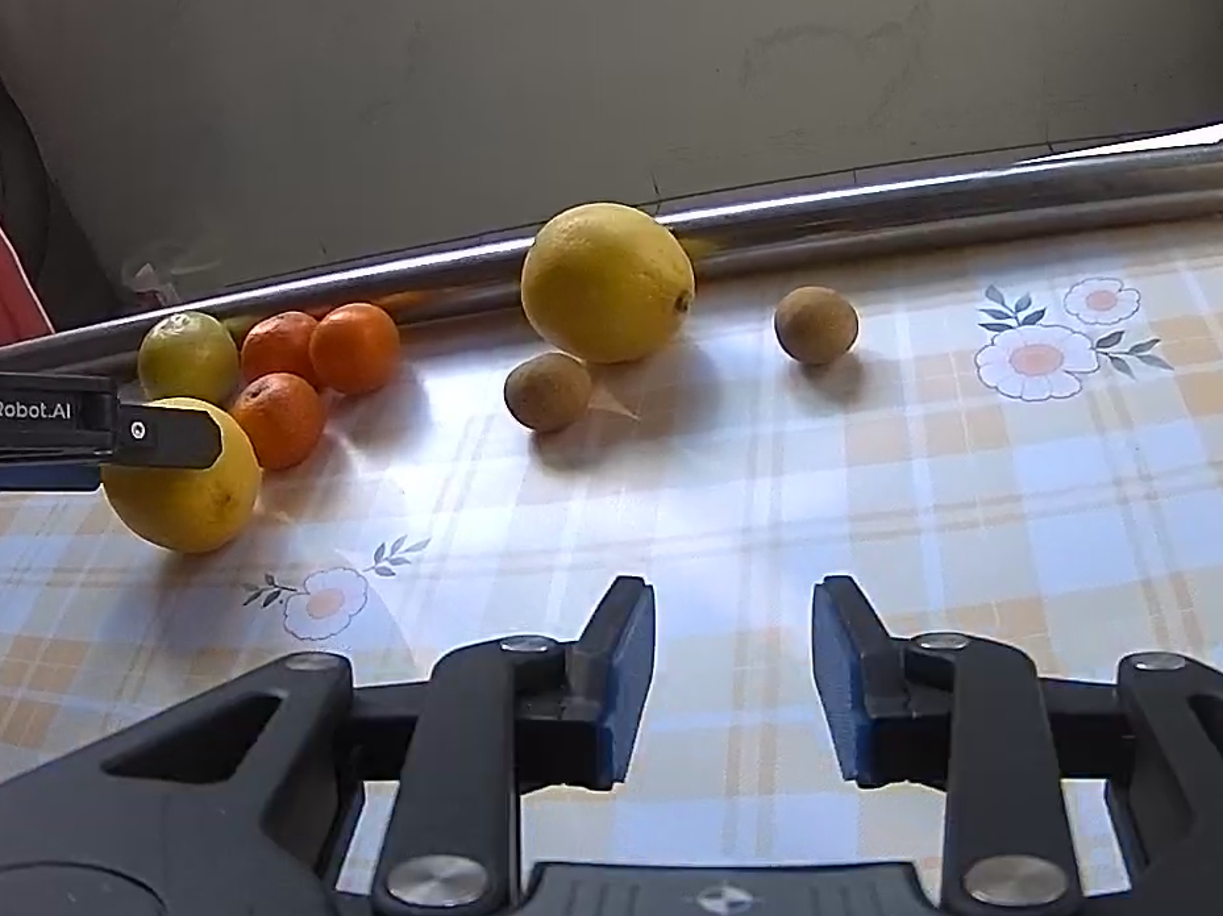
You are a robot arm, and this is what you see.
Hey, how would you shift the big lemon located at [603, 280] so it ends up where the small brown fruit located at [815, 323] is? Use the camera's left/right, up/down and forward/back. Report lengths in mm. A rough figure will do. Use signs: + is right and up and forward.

66, -14, -8

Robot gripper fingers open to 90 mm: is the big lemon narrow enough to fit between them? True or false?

true

